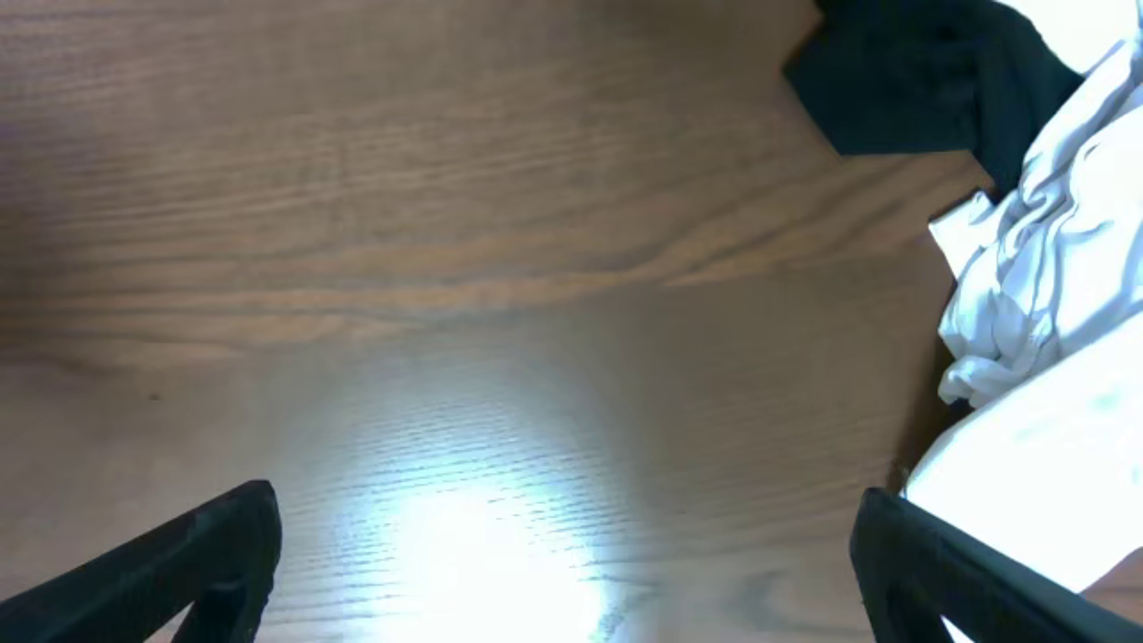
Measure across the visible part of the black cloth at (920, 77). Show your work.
Actual size: about 12.8 cm
Endpoints: (804, 49), (1054, 110)
Apparent size = sqrt((1054 - 804)^2 + (110 - 49)^2) = 257 px
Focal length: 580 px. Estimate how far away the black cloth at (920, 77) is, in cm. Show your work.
Distance = focal length * actual size / apparent size = 580 * 12.8 / 257 = 28.9 cm
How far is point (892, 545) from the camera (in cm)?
8.4
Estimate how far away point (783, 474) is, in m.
0.346
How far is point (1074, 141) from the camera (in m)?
0.291
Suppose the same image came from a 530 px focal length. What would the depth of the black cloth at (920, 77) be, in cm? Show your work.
Distance = focal length * actual size / apparent size = 530 * 12.8 / 257 = 26.4 cm
